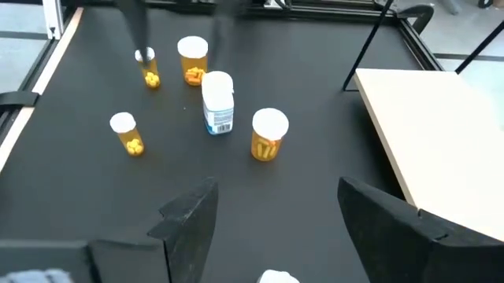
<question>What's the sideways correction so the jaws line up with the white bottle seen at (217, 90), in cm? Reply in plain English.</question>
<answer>The arm's lateral step to align the jaws with the white bottle seen at (217, 90) is 5.6 cm left.</answer>
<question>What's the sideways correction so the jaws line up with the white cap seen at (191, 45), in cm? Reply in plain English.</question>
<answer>The arm's lateral step to align the jaws with the white cap seen at (191, 45) is 10.7 cm left.</answer>
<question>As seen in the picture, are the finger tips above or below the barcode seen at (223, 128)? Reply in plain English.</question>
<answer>In the picture, the finger tips are below the barcode seen at (223, 128).</answer>
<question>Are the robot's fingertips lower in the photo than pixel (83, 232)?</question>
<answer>No.</answer>
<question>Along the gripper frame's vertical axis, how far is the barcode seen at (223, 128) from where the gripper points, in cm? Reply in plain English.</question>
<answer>The TCP, moving up or down in gripper coordinates to center on the barcode seen at (223, 128), needs to go 5.6 cm down.</answer>
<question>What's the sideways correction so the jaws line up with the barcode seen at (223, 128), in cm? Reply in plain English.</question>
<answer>The arm's lateral step to align the jaws with the barcode seen at (223, 128) is 5.5 cm left.</answer>
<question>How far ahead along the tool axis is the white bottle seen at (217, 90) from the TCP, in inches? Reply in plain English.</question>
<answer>The along-axis distance from the fingertips to the white bottle seen at (217, 90) works out to 9.0 in.</answer>
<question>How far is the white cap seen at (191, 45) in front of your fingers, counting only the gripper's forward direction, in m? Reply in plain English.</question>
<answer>Along the tool axis, the white cap seen at (191, 45) sits beyond the tool tip by 0.327 m.</answer>
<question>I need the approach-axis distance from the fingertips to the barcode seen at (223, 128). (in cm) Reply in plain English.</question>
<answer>Projected onto the approach axis, the distance from the fingertips to the barcode seen at (223, 128) comes to 26.2 cm.</answer>
